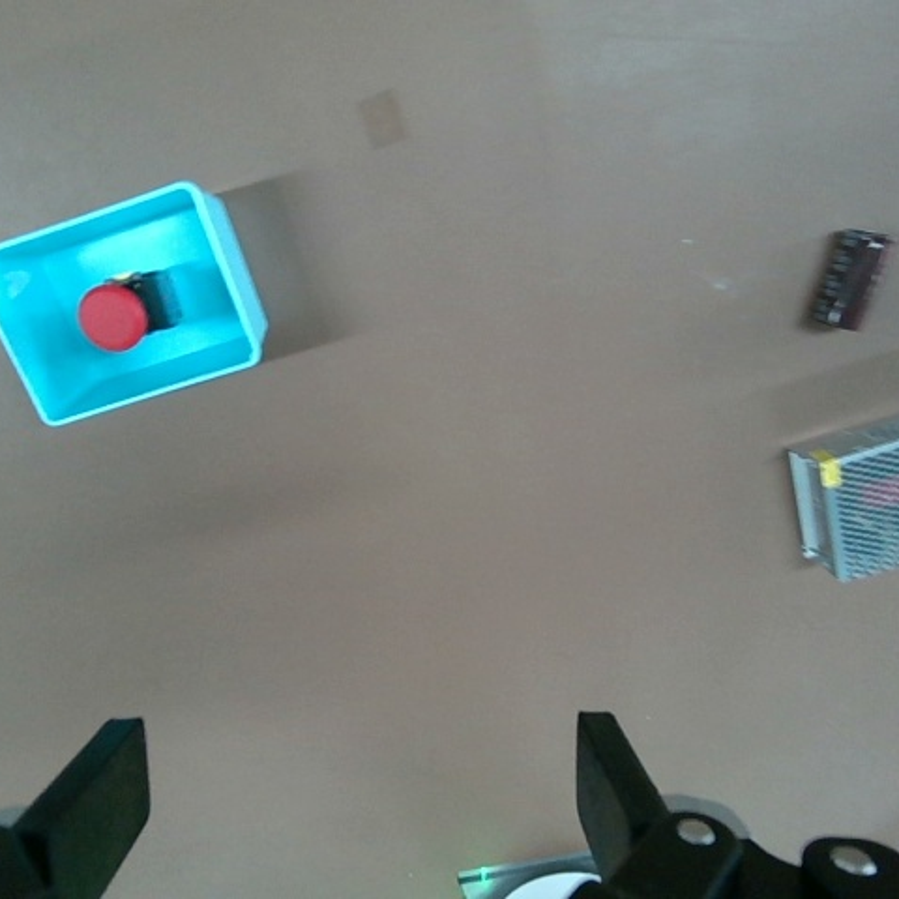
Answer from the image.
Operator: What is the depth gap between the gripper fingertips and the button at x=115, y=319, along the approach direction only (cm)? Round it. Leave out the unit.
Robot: 26
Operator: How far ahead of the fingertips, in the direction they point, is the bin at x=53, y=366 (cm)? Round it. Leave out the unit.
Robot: 30
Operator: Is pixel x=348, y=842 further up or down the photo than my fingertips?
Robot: Down
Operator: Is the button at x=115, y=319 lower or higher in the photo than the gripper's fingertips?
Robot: Higher
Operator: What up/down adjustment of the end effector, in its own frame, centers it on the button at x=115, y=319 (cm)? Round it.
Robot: 12 up
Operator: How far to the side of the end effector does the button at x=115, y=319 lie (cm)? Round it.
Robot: 16 to the left
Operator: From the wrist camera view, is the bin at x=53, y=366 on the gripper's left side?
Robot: Yes
